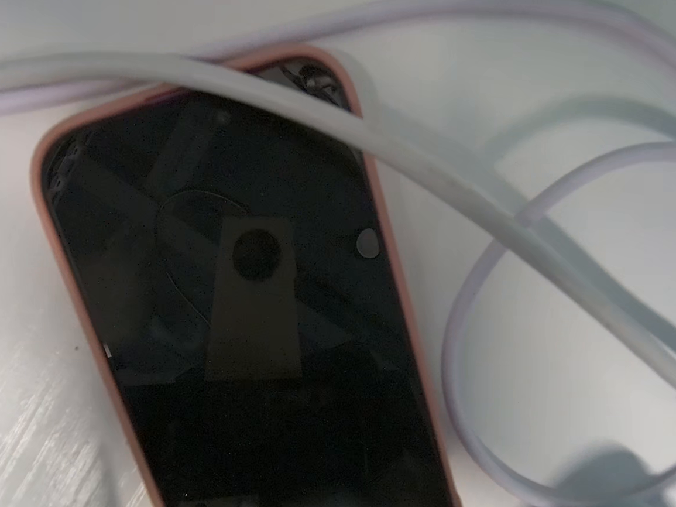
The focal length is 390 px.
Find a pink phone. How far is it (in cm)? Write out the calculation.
Position in the image: (215, 218)
Edges: (115, 408), (416, 332)
Size in the image = √((416 - 115)² + (408 - 332)²) = 310 px
Real size ≈ 7.8 cm
Depth = focal length · real size / size in the image = 390 · 7.8 / 310 = 9.8 cm
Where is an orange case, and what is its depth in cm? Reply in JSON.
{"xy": [281, 52], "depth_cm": 9.2}
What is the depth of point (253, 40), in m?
0.09
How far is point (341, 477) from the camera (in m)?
0.10
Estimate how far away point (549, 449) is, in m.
0.12
